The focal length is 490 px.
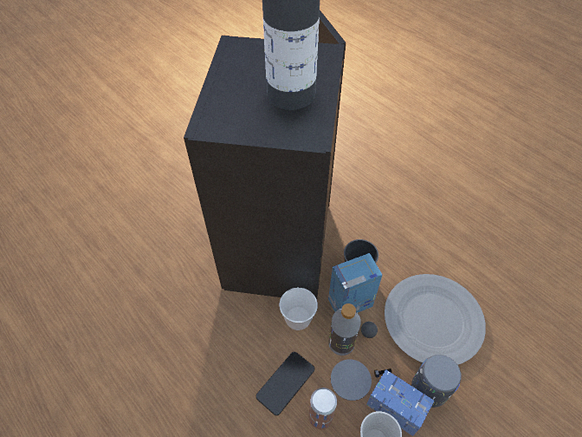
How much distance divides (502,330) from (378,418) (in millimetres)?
406

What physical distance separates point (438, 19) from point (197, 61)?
0.978m

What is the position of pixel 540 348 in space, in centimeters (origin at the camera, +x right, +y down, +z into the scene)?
(59.7, 31.1, 117.9)

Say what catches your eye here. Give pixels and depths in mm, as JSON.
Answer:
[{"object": "cup", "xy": [298, 308], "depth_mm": 1236}, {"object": "can", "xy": [322, 407], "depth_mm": 970}, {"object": "jar", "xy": [437, 378], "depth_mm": 1021}, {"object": "box", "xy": [355, 283], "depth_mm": 1093}]

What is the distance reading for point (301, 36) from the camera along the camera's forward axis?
0.748 metres

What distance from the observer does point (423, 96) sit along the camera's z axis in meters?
1.703

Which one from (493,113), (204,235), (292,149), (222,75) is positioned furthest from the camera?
(493,113)

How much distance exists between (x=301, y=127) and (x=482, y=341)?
0.712 metres

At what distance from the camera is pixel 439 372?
102.9cm

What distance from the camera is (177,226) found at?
54.59 inches

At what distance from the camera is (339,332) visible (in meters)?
1.066

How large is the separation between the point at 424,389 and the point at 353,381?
16.5cm

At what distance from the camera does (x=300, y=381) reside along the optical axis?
3.690ft

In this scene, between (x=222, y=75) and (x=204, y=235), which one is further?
(x=204, y=235)

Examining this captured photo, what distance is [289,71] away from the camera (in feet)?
2.613

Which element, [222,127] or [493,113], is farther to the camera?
[493,113]

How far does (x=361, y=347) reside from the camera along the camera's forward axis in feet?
3.875

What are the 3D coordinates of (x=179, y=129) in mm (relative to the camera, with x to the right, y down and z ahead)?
(-369, -294, 1613)
